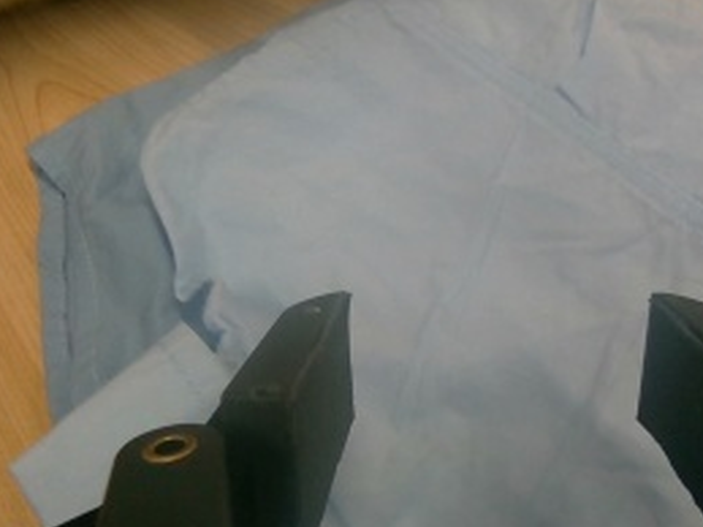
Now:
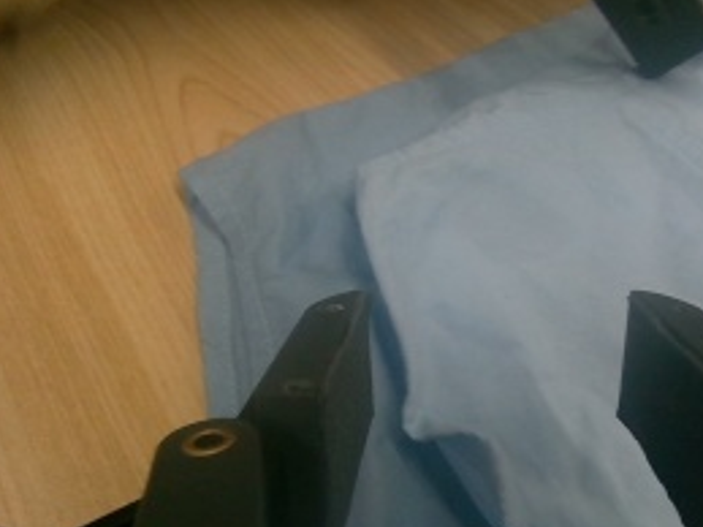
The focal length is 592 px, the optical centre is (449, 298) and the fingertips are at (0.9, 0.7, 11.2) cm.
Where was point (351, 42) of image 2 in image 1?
[182, 33]
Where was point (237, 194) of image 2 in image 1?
[69, 156]
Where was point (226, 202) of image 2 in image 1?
[60, 163]
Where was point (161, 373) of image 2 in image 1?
[8, 293]
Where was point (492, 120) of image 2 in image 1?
[258, 58]
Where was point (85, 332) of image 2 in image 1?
out of view
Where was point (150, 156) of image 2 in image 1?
[9, 143]
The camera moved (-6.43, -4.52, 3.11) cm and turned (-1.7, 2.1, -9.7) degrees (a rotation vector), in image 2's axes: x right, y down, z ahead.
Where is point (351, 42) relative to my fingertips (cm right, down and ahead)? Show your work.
Match in image 1: (182, 33)
Lens distortion: small
Without the rotation = (182, 33) rotated by (1.7, -2.1, 9.7) degrees = (203, -37)
Disparity in x = 203 − 351 = -148 px
Pixels from centre = 203 − 449 = -246 px
Depth = (focal length × move right − pixels from centre × move ahead) / disparity = (592 × (-6.43) − (-246) × 3.11) / (-148) = (-3806.56 − (-765.06)) / (-148) = -3041.5 / (-148) = 20.6 cm
Right of the camera = (x − centre x) × depth / focal length = (351 − 449) × 20.6 / 592 = -3.4 cm
Down from the camera = (y − centre y) × depth / focal length = (42 − 298) × 20.6 / 592 = -8.9 cm
Offset = (right, down, depth) − fingertips = (-3.4, -8.9, 20.6) − (0.9, 0.7, 11.2) = (-4.3, -9.6, 9.4) cm
Between the fingers? no
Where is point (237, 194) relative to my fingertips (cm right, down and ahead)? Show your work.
Match in image 1: (69, 156)
Lens distortion: small
Without the rotation = (69, 156) rotated by (1.7, -2.1, 9.7) degrees = (66, 68)
Disparity in x = 66 − 237 = -171 px
Pixels from centre = 66 − 449 = -383 px
Depth = (focal length × move right − pixels from centre × move ahead) / disparity = (592 × (-6.43) − (-383) × 3.11) / (-171) = (-3806.56 − (-1191.13)) / (-171) = -2615.43 / (-171) = 15.3 cm
Right of the camera = (x − centre x) × depth / focal length = (237 − 449) × 15.3 / 592 = -5.5 cm
Down from the camera = (y − centre y) × depth / focal length = (194 − 298) × 15.3 / 592 = -2.7 cm
Offset = (right, down, depth) − fingertips = (-5.5, -2.7, 15.3) − (0.9, 0.7, 11.2) = (-6.4, -3.4, 4.1) cm
Between the fingers? no
